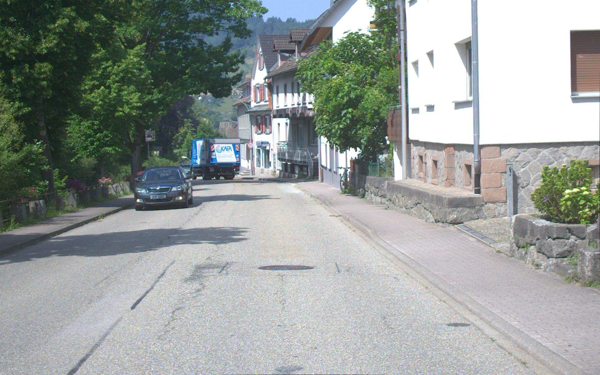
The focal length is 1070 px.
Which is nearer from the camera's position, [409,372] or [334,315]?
[409,372]

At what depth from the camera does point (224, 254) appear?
59.3 ft

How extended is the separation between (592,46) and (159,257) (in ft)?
32.2

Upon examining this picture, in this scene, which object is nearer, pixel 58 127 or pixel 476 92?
pixel 476 92

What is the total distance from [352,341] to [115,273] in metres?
6.82

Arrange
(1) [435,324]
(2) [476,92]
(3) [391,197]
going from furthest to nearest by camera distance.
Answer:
(3) [391,197]
(2) [476,92]
(1) [435,324]

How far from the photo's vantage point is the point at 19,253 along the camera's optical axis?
2011 centimetres

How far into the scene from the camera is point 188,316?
10911mm

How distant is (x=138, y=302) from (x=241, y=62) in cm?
5750

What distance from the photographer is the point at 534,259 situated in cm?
1484

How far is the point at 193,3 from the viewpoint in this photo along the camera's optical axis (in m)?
63.5

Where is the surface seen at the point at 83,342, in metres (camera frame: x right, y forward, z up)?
(-1.86, 9.31, -1.37)

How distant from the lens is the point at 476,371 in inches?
314

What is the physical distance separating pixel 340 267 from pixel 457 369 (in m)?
7.79

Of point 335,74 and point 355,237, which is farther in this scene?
point 335,74

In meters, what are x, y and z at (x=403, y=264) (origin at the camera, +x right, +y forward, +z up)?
(1.63, 16.55, -1.24)

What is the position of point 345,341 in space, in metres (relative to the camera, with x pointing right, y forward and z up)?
(0.41, 9.32, -1.36)

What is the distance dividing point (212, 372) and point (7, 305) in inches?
192

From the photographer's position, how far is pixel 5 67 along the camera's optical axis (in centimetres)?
2845

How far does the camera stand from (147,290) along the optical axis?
13017 millimetres

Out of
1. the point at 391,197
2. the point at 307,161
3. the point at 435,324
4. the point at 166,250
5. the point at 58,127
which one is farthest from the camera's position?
the point at 307,161

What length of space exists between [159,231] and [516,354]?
16.4 metres

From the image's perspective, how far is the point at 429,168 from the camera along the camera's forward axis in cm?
3018
